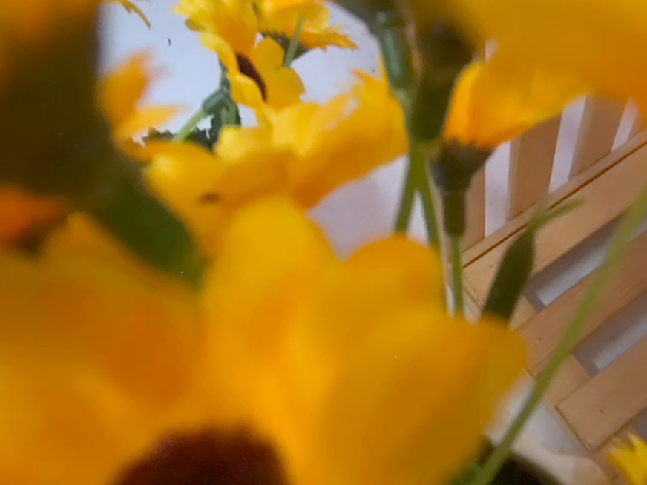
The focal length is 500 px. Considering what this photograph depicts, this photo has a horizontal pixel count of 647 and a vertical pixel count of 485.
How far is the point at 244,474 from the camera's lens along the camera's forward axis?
0.050 metres

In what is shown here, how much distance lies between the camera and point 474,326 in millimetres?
50

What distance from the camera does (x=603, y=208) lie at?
20.2 centimetres

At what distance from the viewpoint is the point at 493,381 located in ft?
0.160

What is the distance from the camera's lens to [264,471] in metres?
0.050

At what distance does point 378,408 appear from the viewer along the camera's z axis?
1.79 inches
